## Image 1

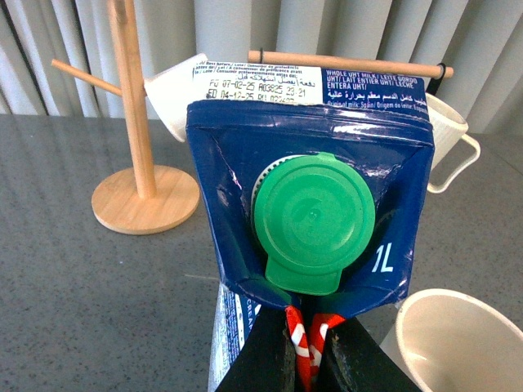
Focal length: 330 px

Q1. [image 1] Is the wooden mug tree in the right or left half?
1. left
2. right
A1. 1

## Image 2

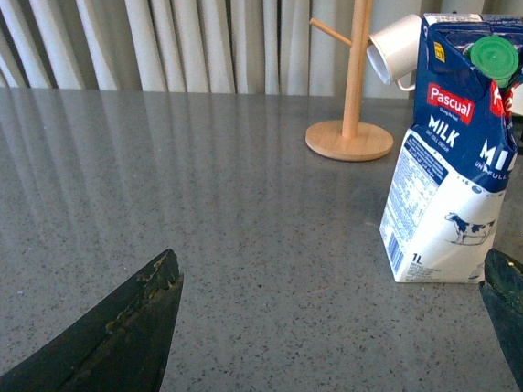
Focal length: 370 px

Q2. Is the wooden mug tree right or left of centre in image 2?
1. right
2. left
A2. 1

